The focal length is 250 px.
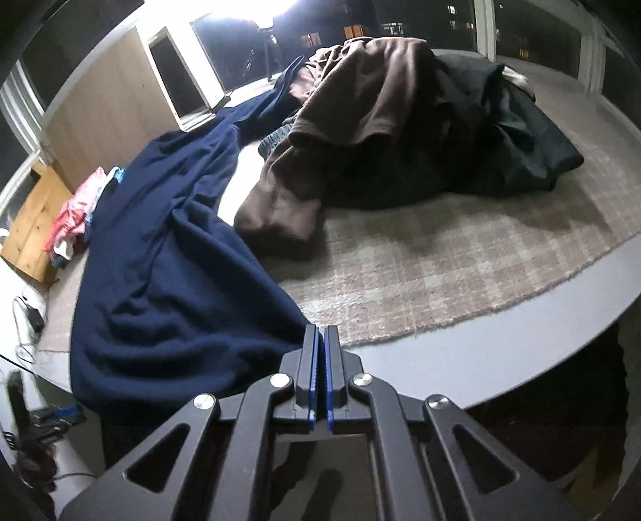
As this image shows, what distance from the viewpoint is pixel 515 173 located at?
17.5 cm

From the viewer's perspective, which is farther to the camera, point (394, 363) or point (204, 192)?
point (204, 192)

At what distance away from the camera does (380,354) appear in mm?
171

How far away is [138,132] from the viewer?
45.0cm

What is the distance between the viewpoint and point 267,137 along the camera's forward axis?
11.18 inches

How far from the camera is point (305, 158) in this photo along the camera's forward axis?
0.222 meters

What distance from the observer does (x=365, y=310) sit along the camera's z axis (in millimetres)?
192

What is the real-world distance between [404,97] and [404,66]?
0.148ft

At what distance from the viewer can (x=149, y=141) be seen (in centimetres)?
48.2

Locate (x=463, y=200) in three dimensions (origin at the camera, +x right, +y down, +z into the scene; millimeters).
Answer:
(146, -70, 220)

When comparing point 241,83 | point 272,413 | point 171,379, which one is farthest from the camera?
point 241,83

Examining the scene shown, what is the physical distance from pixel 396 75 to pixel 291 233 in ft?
0.629

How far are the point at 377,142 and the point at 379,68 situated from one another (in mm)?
90

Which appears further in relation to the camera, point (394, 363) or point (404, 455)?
point (394, 363)

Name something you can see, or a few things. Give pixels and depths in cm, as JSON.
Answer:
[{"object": "beige checked blanket", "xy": [460, 273], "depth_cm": 18.5}]

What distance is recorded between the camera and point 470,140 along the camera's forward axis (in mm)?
190

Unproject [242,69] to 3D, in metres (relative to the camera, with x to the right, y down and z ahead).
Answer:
(-0.224, -0.568, 0.512)

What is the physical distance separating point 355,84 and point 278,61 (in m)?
0.538
